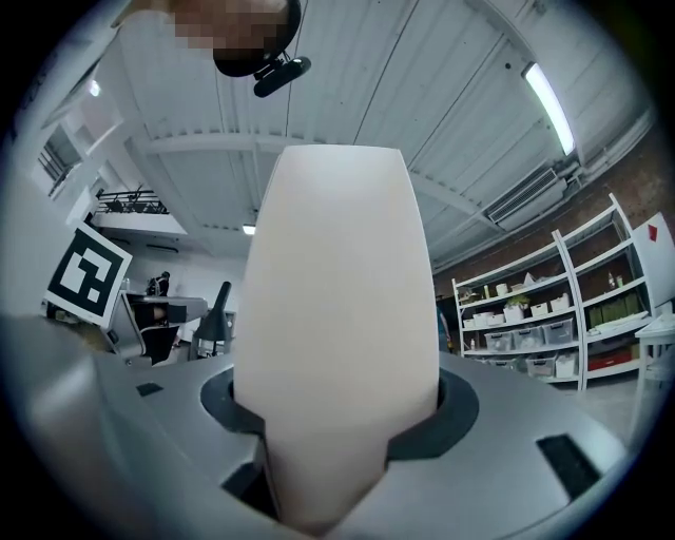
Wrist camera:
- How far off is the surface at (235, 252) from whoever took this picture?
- 3.85 metres.
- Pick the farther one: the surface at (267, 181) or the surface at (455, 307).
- The surface at (455, 307).
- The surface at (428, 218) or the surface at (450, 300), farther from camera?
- The surface at (450, 300).
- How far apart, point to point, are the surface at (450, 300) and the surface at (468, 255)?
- 1.13 metres.
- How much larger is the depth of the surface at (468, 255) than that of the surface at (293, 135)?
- 1.70 metres.
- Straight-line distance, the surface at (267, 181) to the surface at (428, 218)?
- 2.68 metres.
